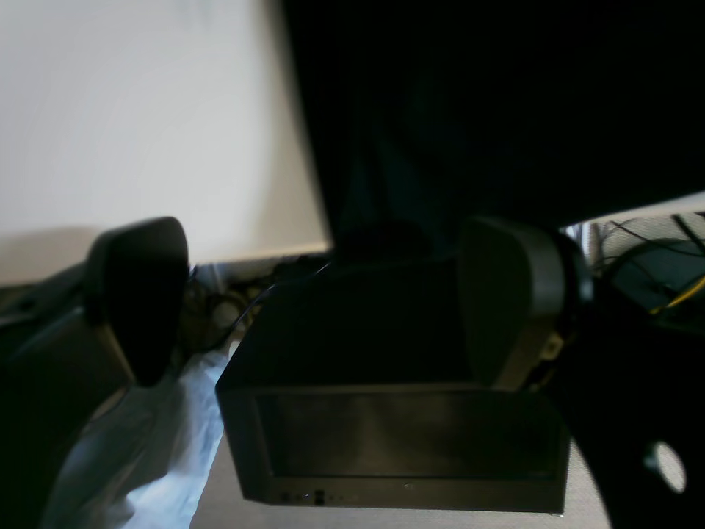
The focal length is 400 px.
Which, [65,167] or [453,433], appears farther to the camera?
[453,433]

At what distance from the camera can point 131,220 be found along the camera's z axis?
0.535 feet

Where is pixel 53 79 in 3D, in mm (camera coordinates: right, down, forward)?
(-113, -70, 145)

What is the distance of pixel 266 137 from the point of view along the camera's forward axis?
0.14m

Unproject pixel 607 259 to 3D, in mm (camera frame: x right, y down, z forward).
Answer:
(497, -9, 801)

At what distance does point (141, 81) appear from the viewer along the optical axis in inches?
5.57

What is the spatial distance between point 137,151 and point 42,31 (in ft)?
0.17

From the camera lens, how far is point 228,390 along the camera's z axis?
0.53 meters

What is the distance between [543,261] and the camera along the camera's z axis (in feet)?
0.23

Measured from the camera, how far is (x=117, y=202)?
0.527 ft

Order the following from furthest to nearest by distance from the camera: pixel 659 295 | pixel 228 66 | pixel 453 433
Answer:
1. pixel 659 295
2. pixel 453 433
3. pixel 228 66

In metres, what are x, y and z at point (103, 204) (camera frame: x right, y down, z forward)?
(-0.105, -0.025, 0.162)

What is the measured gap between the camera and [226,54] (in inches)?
5.30

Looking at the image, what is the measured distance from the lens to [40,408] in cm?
5.9

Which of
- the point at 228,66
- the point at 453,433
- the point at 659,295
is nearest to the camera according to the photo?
the point at 228,66

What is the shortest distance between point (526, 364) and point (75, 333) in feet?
0.26

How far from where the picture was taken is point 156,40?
0.14m

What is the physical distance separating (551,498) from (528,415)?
136mm

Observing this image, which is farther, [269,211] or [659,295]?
[659,295]

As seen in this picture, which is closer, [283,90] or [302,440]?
[283,90]

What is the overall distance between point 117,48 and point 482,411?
50.4 cm

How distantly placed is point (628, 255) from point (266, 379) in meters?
0.72

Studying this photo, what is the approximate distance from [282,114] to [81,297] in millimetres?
95
